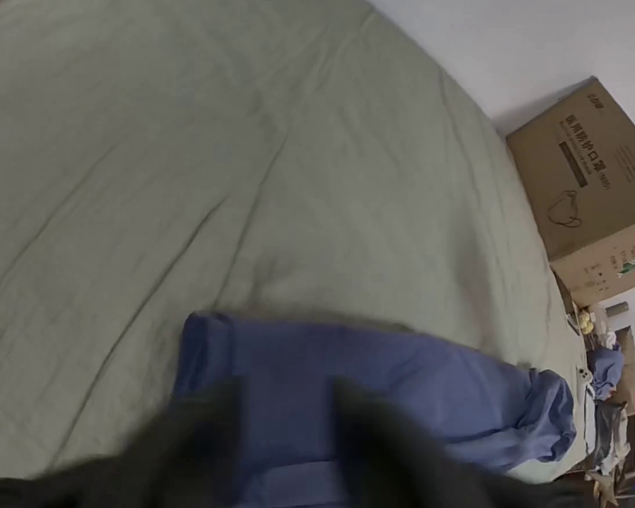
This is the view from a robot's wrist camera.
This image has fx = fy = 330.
closer to camera: the spot at <543, 148> or the spot at <82, 266>? the spot at <82, 266>
closer to camera: the spot at <237, 369> or the spot at <175, 167>? the spot at <237, 369>
closer to camera: the spot at <547, 173> or the spot at <216, 246>? the spot at <216, 246>
Estimate how far the spot at <568, 149> lies from the spot at <175, 167> in the physical scene. 49.9 inches
How far into the scene is the spot at <568, 149>, counting from the camera? 36.2 inches
If you measured straight from the spot at <543, 148> to the spot at <547, 173> with a ruler, what would you get? 4.4 inches
